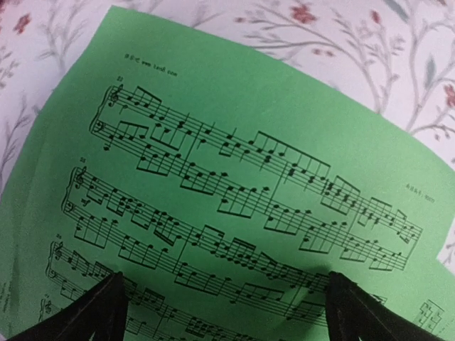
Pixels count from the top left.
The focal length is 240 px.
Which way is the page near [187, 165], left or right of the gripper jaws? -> left
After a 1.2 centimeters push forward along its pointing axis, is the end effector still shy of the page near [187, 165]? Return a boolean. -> true
